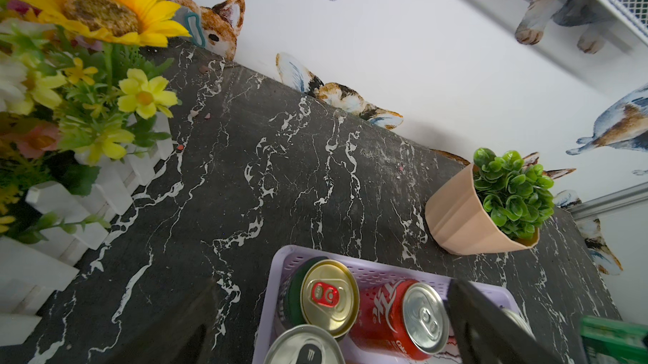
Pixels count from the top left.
For alignment with the silver can at [303, 352], how much vertical motion in the tool frame does the gripper need, in inches?
3.7 down

Advance the TCP 2.6 in along its approach direction: would it remain short of the purple basket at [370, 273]?
yep

how far do the fingers have to go forward to get to the silver can at [303, 352]
Report lengths in inches. Leave out the unit.
1.0

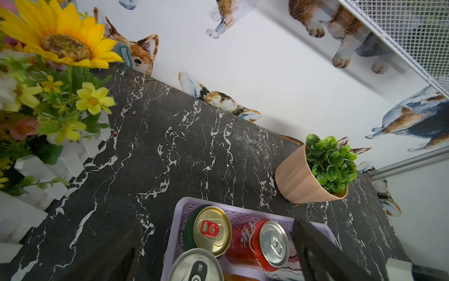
For alignment with the silver can at [195, 266], how much vertical motion in the tool frame does the gripper need, in inches?
3.8 down

Advance the TCP 2 in along its approach direction: would it remain short of the silver can at [195, 266]?
nope

how far do the fingers have to go forward to get to the purple basket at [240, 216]
Report lengths in inches. Leave out the unit.
4.8

